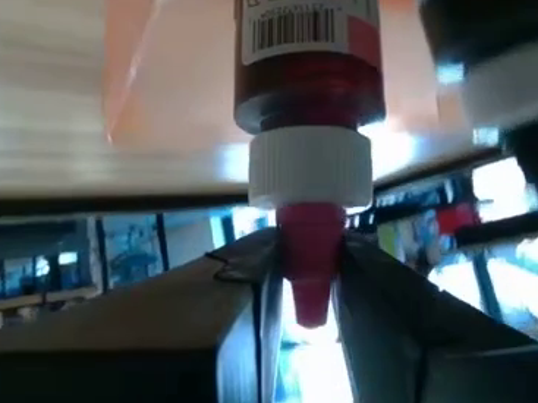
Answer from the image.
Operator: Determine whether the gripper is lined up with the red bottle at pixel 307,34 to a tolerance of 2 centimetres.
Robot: No
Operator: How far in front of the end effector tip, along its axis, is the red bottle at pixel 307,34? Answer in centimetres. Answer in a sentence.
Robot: Along where the gripper points, the separation between its tips and the red bottle at pixel 307,34 is 0.8 centimetres.
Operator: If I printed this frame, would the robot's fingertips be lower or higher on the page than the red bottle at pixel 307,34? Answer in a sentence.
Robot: In the frame, the robot's fingertips appear lower than the red bottle at pixel 307,34.
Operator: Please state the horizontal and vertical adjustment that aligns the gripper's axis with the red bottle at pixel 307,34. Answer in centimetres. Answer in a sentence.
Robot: The sideways and vertical offset from the gripper's axis to the red bottle at pixel 307,34 is 0.2 centimetres left and 4.6 centimetres up.
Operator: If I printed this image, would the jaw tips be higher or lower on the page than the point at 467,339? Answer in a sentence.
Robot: The jaw tips are higher in the image.
